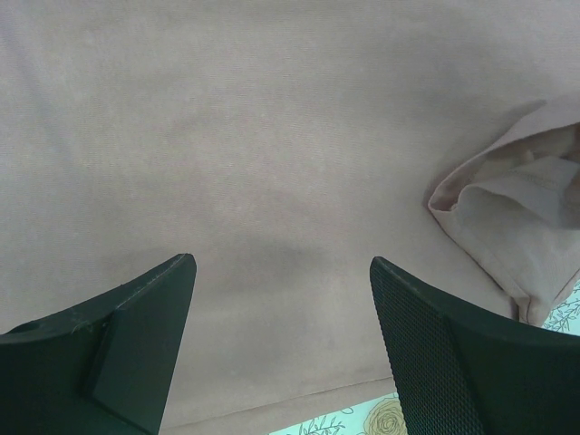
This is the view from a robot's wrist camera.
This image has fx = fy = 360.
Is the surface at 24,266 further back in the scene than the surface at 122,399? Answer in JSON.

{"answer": true}

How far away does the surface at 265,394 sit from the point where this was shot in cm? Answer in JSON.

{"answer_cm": 21.1}

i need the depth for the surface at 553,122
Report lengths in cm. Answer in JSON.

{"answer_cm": 21.2}

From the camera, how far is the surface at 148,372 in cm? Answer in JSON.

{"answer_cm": 10.1}

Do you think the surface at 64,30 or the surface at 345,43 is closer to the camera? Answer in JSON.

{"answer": "surface at 64,30"}

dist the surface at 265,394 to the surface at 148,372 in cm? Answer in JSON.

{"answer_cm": 12.8}

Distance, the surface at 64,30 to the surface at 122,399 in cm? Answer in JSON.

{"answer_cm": 16.6}

